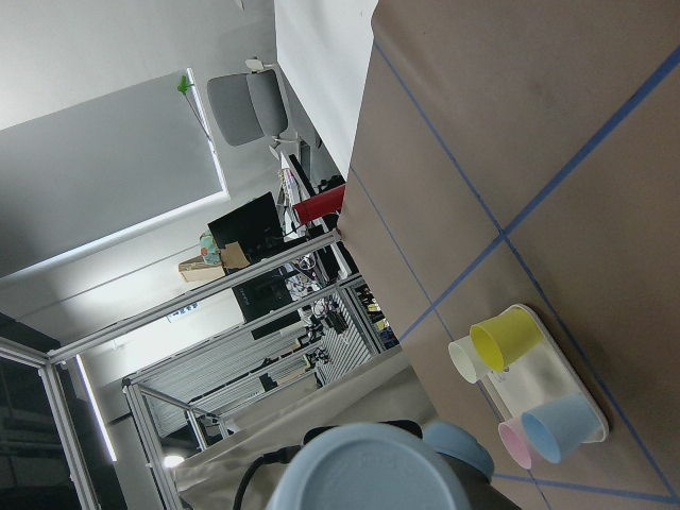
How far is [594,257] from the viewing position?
56.8cm

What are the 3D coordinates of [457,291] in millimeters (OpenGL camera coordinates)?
(224, -74, -947)

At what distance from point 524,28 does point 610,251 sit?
0.849ft

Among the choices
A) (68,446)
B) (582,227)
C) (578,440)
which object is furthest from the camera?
(68,446)

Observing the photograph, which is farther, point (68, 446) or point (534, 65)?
point (68, 446)

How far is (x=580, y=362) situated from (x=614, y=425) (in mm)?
92

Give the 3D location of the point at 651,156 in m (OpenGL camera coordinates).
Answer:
(0.283, 0.088, -0.446)

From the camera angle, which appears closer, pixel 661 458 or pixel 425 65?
pixel 661 458

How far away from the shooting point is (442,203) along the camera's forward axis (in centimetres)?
85.7

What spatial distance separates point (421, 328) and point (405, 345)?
205 millimetres

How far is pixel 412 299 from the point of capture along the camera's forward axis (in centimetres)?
120.1

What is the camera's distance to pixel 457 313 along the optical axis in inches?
39.01

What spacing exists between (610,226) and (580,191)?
0.162 ft

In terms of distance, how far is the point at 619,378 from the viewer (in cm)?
61.4

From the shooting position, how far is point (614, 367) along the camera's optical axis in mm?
614

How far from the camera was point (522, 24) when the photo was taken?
522 millimetres

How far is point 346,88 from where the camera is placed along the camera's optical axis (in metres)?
1.309

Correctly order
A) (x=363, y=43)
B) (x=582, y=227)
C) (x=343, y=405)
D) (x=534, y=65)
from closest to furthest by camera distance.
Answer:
1. (x=534, y=65)
2. (x=582, y=227)
3. (x=363, y=43)
4. (x=343, y=405)

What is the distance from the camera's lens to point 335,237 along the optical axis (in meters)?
1.558

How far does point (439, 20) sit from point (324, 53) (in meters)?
0.758

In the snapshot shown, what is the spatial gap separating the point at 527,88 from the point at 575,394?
0.440 metres

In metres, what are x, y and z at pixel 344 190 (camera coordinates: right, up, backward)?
(0.010, 0.188, -1.472)

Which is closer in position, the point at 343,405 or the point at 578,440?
the point at 578,440
